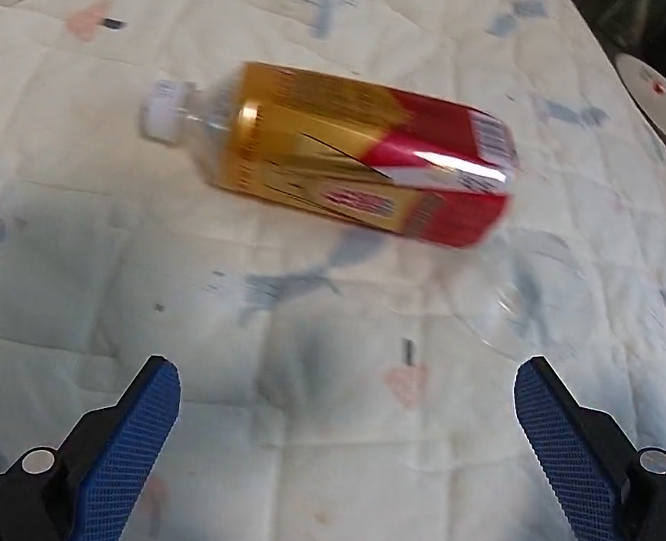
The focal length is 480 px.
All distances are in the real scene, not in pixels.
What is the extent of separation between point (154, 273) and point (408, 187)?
122 mm

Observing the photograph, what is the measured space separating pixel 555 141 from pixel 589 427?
1.049 feet

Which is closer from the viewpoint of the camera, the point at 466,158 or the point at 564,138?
the point at 466,158

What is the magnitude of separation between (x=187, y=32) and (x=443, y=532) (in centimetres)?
29.5

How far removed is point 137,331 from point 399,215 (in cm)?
13.3

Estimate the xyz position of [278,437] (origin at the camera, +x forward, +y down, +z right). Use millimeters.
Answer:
(191, 70, -23)

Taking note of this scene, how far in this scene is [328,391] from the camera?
0.206 metres

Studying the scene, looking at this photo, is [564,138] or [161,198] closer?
[161,198]

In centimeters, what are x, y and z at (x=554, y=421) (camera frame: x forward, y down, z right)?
(9.1, 3.3, 4.7)

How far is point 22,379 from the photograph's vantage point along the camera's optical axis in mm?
166

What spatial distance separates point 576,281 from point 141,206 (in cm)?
26.3

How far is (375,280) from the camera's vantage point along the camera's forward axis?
0.241m

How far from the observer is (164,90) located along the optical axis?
0.207m

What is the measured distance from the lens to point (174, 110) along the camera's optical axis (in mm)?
207

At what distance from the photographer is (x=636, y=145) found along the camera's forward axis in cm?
38.2

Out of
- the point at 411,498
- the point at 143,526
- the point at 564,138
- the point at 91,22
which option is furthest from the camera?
the point at 564,138

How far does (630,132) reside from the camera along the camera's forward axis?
0.384m

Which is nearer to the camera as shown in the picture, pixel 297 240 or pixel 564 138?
pixel 297 240

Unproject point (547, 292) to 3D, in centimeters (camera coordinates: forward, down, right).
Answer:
(27.0, 1.5, 13.0)

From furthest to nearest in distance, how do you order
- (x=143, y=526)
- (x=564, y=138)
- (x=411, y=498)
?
(x=564, y=138) > (x=411, y=498) > (x=143, y=526)

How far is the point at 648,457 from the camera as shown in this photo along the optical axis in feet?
0.229

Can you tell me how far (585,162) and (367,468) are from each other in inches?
11.77

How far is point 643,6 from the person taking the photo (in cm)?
51.9
